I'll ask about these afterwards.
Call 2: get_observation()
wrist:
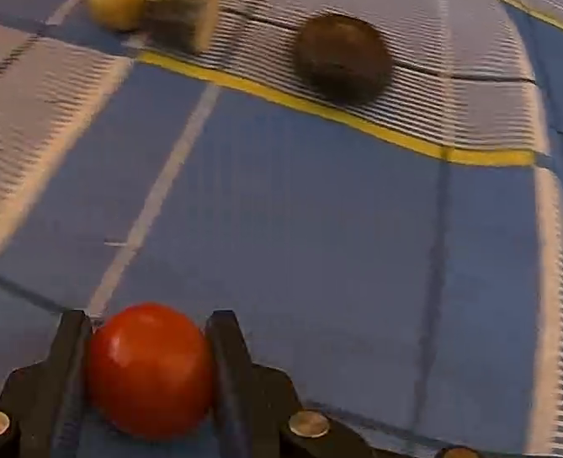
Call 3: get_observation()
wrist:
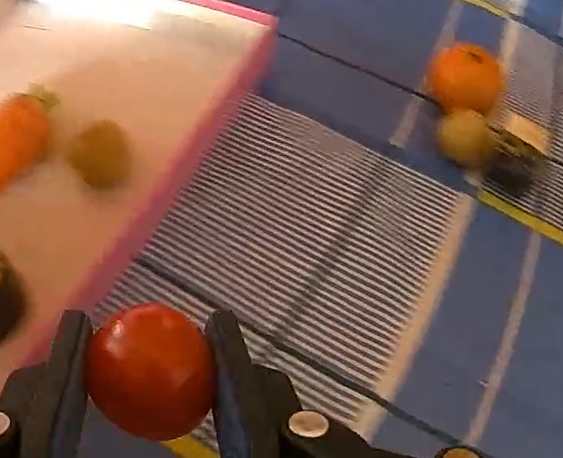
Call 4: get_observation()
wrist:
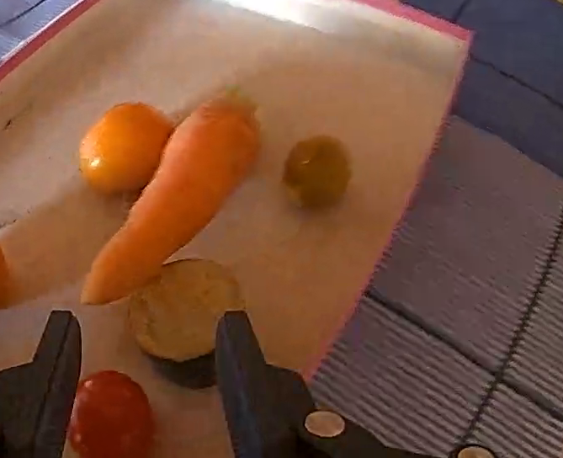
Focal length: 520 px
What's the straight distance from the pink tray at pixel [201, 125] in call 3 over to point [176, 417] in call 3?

roughly 12.3 cm

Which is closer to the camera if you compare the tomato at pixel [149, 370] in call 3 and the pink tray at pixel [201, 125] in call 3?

the tomato

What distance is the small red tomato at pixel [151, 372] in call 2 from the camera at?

roughly 9.7 cm

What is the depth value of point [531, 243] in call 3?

roughly 21.4 cm

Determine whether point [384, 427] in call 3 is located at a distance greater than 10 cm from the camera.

yes

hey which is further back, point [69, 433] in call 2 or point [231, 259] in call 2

point [231, 259] in call 2

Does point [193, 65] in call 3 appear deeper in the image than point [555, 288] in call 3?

yes

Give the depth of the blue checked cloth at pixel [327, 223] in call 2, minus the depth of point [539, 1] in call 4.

-12.9 cm

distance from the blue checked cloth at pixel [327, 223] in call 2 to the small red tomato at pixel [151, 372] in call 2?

roughly 8.5 cm

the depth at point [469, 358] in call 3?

roughly 18.2 cm

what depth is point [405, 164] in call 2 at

roughly 19.0 cm

